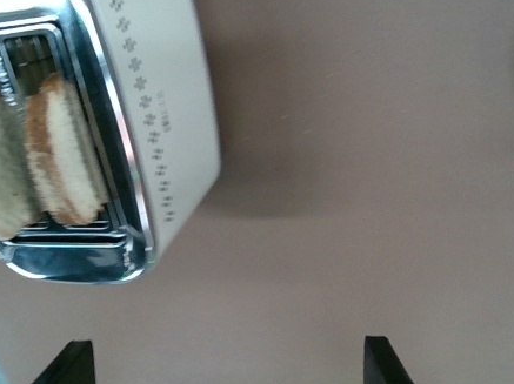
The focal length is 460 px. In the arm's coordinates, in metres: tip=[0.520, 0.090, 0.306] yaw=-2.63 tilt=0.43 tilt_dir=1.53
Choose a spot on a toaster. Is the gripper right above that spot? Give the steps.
Toaster: pixel (2, 7)
Going straight down, the gripper lands at: (326, 100)
Gap right in the picture ≈ -0.180 m
Gap up in the picture ≈ 0.103 m
Picture right, in the arm's axes = (cos(yaw), sin(yaw)) = (cos(-2.63), sin(-2.63)) = (-0.872, -0.490)
Picture up, in the arm's axes = (-sin(yaw), cos(yaw)) = (0.490, -0.872)
Move = gap right × picture right + gap up × picture up = -0.180 × (-0.872, -0.490) + 0.103 × (0.490, -0.872) = (0.207, -0.002) m
Goal = tip + move = (0.520, 0.090) + (0.207, -0.002) = (0.727, 0.088) m
Length of the move = √(0.207² + (-0.002)²) = 0.207 m
Lined up (within 0.02 m)? 0.207 ≥ 0.02, so no
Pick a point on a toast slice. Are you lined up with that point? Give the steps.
Toast slice: pixel (62, 162)
Going straight down, the gripper lands at: (326, 100)
Gap right in the picture ≈ -0.141 m
Gap up in the picture ≈ 0.014 m (measured parallel to the ground, though from here the point appears below the landing spot)
Picture right, in the arm's axes = (cos(yaw), sin(yaw)) = (cos(-2.63), sin(-2.63)) = (-0.872, -0.490)
Picture up, in the arm's axes = (-sin(yaw), cos(yaw)) = (0.490, -0.872)
Move = gap right × picture right + gap up × picture up = -0.141 × (-0.872, -0.490) + 0.014 × (0.490, -0.872) = (0.130, 0.057) m
Goal = tip + move = (0.520, 0.090) + (0.130, 0.057) = (0.650, 0.147) m
Length of the move = √(0.130² + 0.057²) = 0.142 m
Lined up (within 0.02 m)? 0.142 ≥ 0.02, so no
